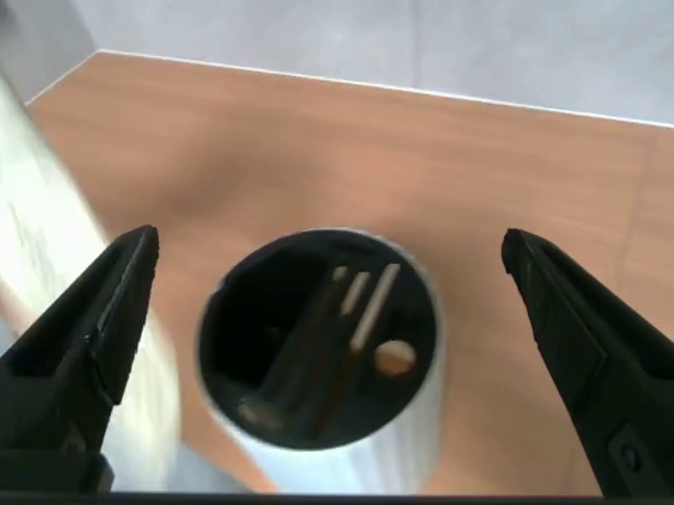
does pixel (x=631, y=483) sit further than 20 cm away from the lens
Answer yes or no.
no

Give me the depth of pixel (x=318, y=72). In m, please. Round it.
0.81 m.

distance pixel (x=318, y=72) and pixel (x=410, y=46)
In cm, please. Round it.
~18 cm

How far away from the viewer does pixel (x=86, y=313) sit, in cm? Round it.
9 cm.

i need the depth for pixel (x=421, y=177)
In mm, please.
That's 636 mm.

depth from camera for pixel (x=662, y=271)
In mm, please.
Approximately 501 mm.

